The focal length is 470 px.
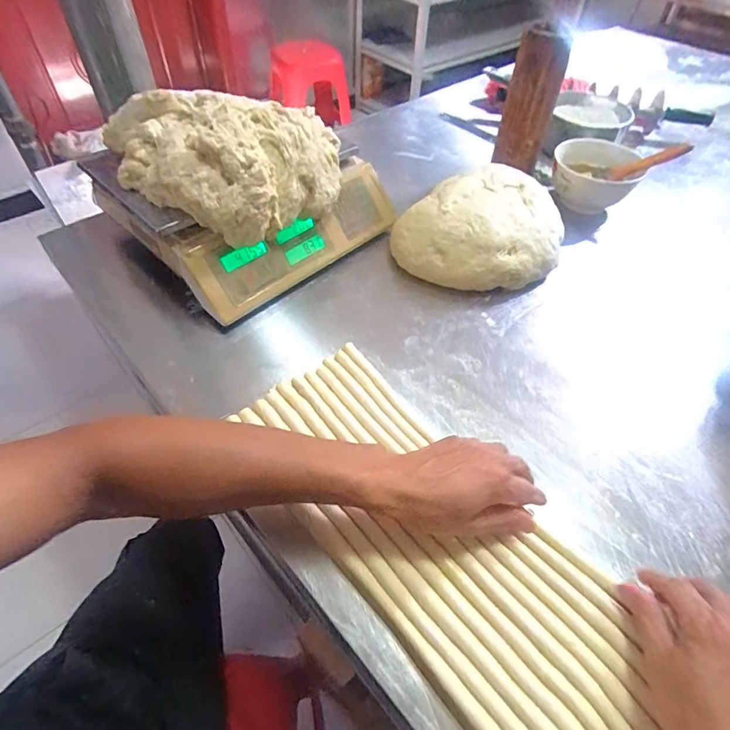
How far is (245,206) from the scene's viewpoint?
55.9 cm

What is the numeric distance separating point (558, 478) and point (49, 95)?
2687 mm

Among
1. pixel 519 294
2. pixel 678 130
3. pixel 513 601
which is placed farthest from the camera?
pixel 678 130

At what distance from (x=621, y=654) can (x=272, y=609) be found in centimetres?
90.5

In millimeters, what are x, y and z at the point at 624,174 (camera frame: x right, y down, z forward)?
(436, -321, 787)

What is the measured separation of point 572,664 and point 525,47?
819mm

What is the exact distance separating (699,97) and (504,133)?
30.43 inches

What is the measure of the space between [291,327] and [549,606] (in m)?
0.423

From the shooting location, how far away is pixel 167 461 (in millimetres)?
353

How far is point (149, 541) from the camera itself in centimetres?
75.5

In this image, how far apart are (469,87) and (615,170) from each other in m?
0.545

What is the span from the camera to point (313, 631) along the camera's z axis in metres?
0.765

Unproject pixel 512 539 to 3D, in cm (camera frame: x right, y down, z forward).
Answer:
(13.6, 16.0, 42.8)

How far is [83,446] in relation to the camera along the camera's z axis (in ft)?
1.094

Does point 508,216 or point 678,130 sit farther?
point 678,130

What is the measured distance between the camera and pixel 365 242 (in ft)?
2.389

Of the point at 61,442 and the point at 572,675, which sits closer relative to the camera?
the point at 61,442

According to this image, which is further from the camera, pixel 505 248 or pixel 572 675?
pixel 505 248

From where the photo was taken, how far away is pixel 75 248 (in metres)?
0.725

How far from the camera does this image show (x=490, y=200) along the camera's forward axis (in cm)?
67.9

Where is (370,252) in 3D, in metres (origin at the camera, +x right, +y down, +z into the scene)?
(0.009, -0.175, 0.726)

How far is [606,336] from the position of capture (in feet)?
2.113

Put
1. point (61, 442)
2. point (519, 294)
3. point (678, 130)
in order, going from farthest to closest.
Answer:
point (678, 130) → point (519, 294) → point (61, 442)
